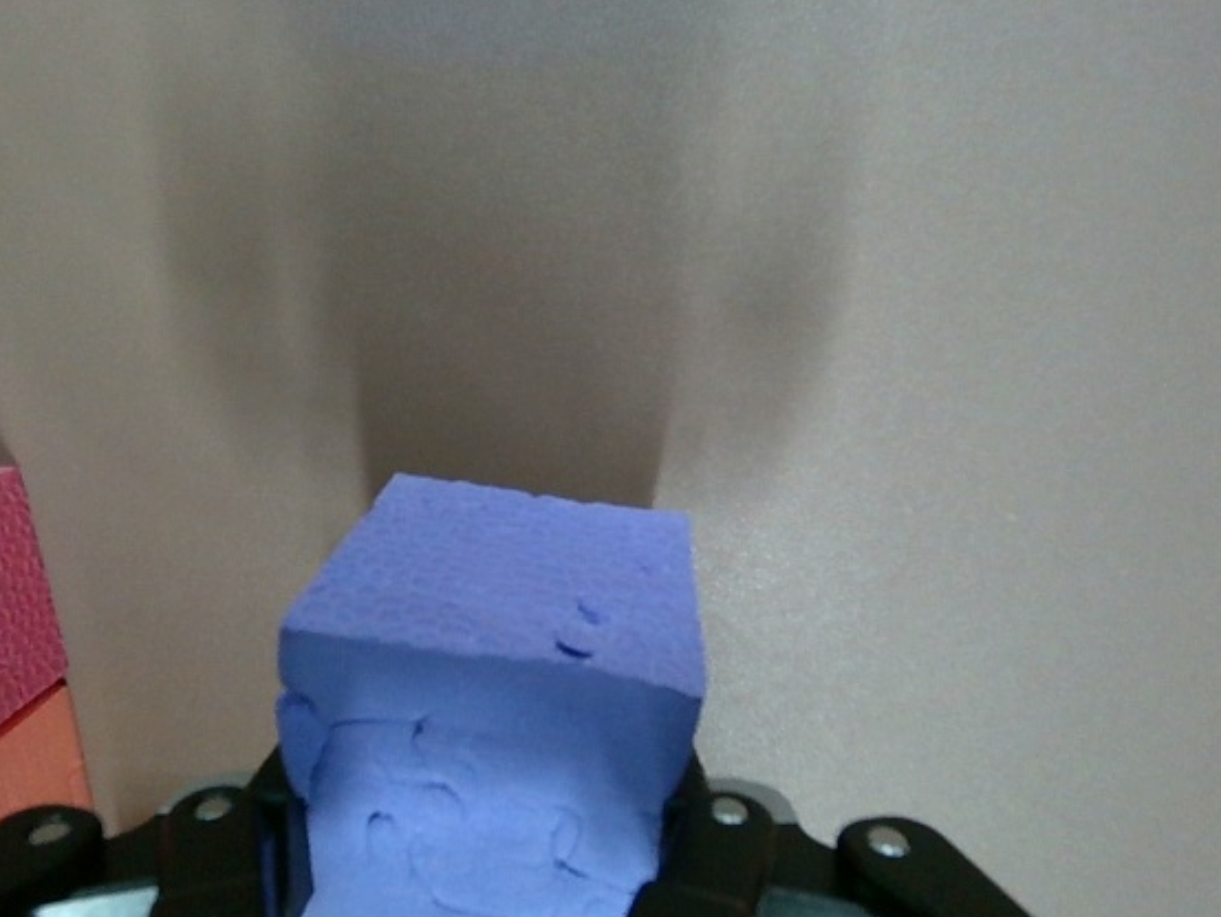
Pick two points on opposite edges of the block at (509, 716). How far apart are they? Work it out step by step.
Real span ≈ 5.8 cm
Edges: (278, 716), (697, 716)
Apparent span = 697 - 278 = 419 px
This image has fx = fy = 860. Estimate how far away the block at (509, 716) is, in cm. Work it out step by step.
Distance from the camera = focal length * real span / apparent span = 860 * 5.8 / 419 = 11.9 cm
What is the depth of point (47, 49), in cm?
18.5
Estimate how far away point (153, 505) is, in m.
0.21
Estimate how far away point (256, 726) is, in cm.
22.7
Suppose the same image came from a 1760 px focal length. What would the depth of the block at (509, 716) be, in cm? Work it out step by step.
Distance from the camera = focal length * real span / apparent span = 1760 * 5.8 / 419 = 24.4 cm
